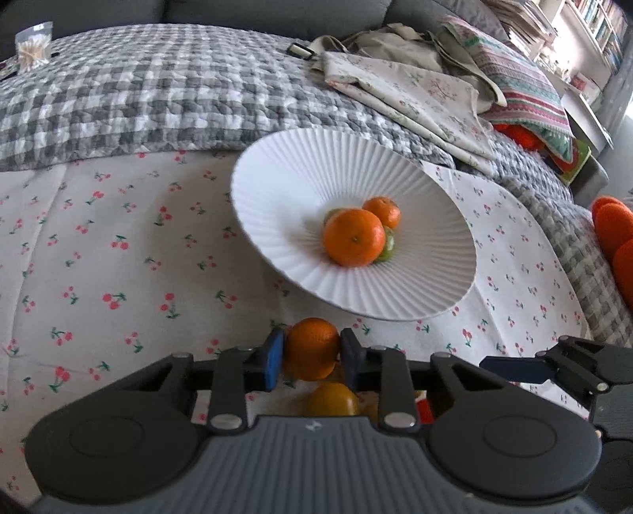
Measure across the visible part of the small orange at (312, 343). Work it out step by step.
True size ~ 3.3 cm
Endpoints: (308, 381), (315, 317)
Apparent size = sqrt((315 - 308)**2 + (381 - 317)**2) = 64 px
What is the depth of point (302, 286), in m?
0.160
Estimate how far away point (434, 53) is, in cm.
49.6
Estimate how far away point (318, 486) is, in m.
0.042
